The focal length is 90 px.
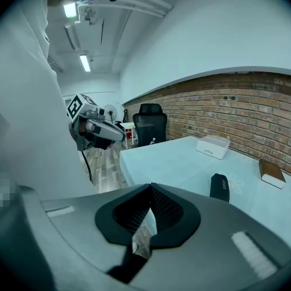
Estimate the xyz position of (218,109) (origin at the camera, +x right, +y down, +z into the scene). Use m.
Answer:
(0.674, -0.341, 0.601)

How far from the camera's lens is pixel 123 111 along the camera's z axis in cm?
378.2

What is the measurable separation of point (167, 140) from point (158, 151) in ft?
2.84

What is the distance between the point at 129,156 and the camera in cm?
56.4

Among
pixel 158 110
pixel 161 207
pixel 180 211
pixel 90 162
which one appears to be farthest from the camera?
pixel 90 162

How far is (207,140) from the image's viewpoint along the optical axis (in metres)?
0.55

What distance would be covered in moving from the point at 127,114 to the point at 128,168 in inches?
141.65

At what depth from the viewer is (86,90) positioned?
3160 mm

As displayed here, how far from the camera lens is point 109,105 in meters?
3.69

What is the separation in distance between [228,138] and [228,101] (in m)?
0.33

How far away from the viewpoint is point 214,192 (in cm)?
21.4

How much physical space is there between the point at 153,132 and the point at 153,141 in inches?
5.01

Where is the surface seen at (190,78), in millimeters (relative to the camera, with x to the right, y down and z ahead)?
(478, -735, 721)

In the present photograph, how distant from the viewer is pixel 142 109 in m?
1.14

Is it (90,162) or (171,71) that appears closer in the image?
(171,71)

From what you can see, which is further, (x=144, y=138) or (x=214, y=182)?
(x=144, y=138)

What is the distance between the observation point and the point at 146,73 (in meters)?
1.37
